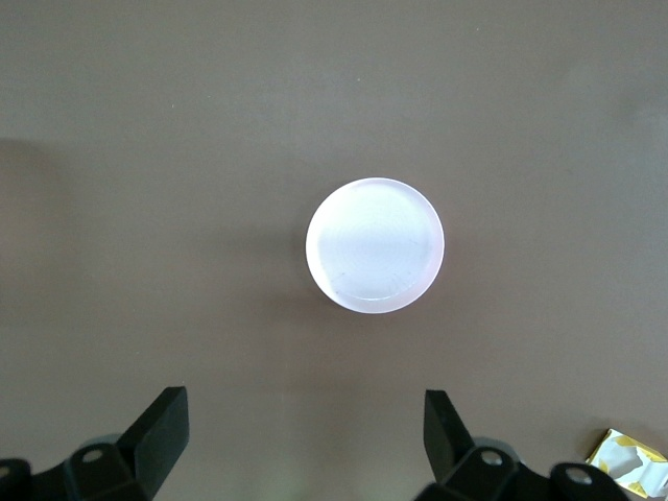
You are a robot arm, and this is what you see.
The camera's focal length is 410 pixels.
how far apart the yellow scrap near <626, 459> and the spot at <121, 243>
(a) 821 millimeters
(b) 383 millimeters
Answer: a
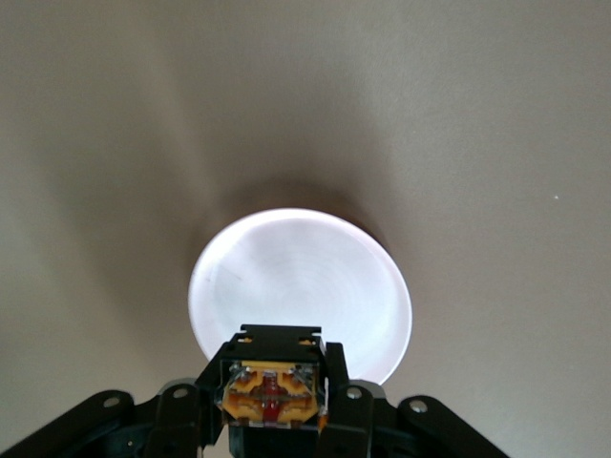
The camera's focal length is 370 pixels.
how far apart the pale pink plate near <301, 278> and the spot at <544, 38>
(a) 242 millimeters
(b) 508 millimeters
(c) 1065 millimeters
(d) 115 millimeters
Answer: a
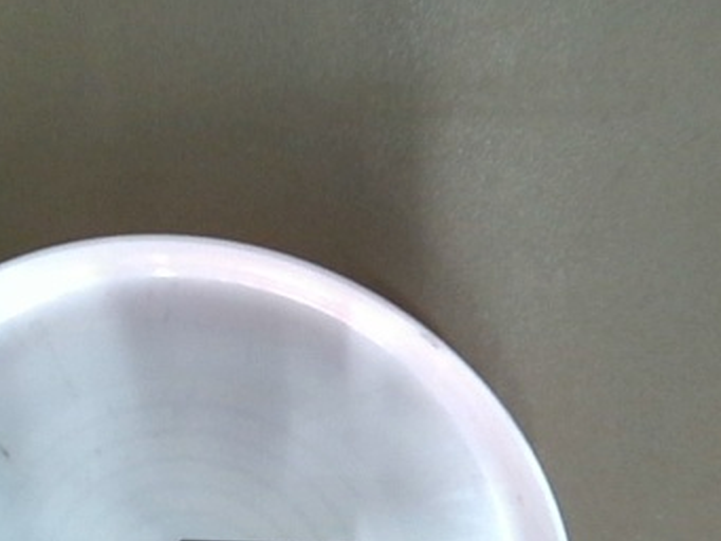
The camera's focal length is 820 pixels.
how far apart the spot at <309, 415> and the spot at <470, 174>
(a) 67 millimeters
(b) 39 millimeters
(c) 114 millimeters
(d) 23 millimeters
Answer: a
